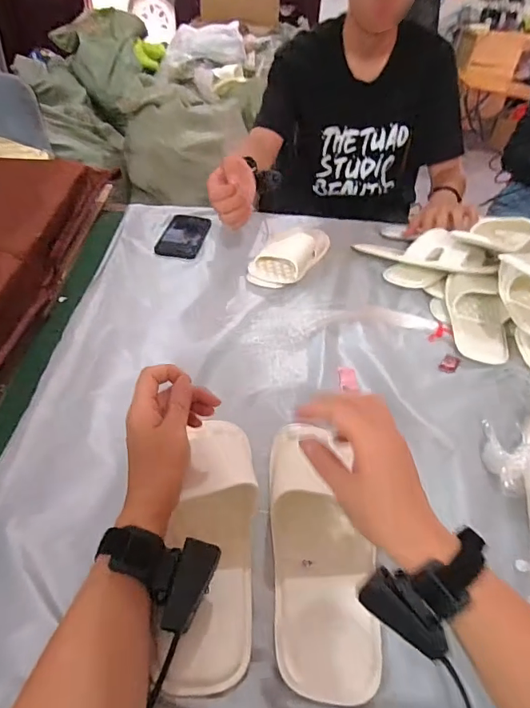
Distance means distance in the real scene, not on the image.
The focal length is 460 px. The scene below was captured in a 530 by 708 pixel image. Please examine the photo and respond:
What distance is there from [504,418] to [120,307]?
55.9cm

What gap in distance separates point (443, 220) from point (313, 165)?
0.445 meters

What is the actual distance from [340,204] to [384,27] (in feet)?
1.272

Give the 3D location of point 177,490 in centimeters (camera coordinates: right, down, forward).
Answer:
(-7.8, 12.1, 40.7)

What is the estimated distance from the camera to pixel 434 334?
2.467 feet

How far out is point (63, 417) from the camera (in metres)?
0.539

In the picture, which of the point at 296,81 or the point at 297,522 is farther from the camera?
the point at 296,81

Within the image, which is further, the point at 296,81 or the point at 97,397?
the point at 296,81

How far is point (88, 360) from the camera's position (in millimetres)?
624

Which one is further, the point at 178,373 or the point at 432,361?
the point at 432,361

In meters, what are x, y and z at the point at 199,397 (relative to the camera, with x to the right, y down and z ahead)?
(-0.063, 0.042, 0.447)

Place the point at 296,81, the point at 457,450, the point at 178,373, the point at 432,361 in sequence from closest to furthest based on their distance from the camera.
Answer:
1. the point at 178,373
2. the point at 457,450
3. the point at 432,361
4. the point at 296,81

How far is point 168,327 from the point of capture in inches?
27.31

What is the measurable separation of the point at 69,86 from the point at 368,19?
1.916m

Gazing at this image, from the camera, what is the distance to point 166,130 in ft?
5.546

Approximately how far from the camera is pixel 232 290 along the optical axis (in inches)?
31.06

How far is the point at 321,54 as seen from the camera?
3.660ft

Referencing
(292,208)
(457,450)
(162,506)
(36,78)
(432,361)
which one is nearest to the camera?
(162,506)

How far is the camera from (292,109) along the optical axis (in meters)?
1.158

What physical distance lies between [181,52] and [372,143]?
1.803m

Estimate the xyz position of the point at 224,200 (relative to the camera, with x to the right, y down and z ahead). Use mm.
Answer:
(-63, -236, 714)

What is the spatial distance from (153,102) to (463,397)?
5.592 ft

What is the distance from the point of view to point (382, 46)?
1.063 metres
